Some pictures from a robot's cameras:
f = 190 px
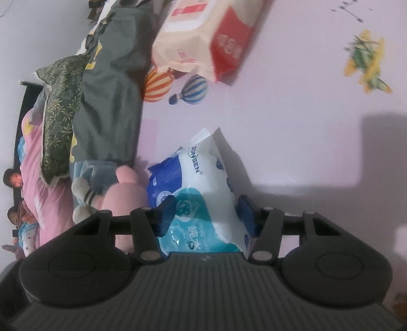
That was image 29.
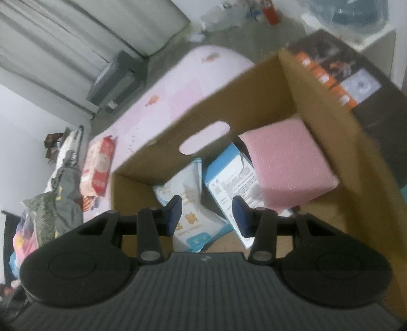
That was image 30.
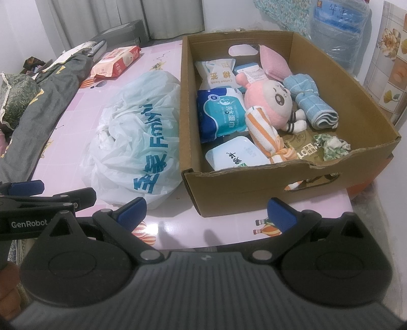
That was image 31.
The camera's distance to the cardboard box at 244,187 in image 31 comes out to 174 millimeters.
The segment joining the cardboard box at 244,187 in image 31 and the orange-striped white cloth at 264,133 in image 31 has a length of 75 millimeters.
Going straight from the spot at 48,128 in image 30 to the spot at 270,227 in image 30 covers 3398 millimeters.
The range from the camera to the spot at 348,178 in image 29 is 104 millimeters.
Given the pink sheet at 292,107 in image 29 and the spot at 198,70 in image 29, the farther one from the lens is the spot at 198,70 in image 29.
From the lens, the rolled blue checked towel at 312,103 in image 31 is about 260 millimeters away.
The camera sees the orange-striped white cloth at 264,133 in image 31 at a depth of 212 millimeters.
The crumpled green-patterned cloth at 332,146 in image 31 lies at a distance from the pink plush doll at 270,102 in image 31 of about 112 millimeters.
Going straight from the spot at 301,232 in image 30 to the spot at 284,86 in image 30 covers 200 millimeters.
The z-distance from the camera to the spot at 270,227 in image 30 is 76 millimeters.
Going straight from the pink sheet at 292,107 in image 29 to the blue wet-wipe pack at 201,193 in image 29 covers 98 millimeters.
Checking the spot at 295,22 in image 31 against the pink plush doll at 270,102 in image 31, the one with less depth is the pink plush doll at 270,102 in image 31.
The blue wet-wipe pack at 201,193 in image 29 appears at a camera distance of 131 millimeters.
